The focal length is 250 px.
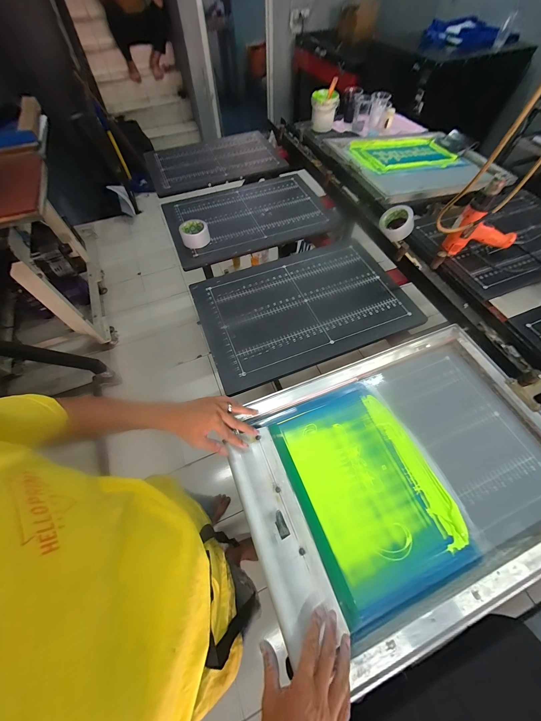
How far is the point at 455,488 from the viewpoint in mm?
496

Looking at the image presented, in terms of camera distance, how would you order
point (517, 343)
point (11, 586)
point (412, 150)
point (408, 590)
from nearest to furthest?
point (11, 586) < point (408, 590) < point (517, 343) < point (412, 150)

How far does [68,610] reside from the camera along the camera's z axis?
0.186 m

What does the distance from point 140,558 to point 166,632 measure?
0.221ft

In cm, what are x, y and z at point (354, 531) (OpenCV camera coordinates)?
(15.6, 31.8, 46.7)

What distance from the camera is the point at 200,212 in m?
0.943

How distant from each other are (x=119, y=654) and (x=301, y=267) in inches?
32.88

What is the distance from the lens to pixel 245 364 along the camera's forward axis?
64.4cm

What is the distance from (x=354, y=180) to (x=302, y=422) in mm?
923

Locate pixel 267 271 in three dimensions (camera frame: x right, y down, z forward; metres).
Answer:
(-0.008, -0.280, 0.793)

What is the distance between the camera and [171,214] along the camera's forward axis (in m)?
0.920

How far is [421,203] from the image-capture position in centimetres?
90.4

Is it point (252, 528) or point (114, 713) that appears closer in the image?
point (114, 713)

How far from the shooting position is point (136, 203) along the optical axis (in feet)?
7.346

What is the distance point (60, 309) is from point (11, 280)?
0.199 meters

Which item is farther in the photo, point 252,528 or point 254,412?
point 254,412

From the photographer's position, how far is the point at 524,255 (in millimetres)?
804

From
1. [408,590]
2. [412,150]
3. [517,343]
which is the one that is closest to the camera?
[408,590]

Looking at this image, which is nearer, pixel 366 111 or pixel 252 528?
pixel 252 528

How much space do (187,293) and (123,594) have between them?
1.786 metres

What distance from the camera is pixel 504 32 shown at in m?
1.397

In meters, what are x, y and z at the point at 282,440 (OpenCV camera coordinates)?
(0.026, 0.175, 0.552)

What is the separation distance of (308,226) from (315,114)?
713mm
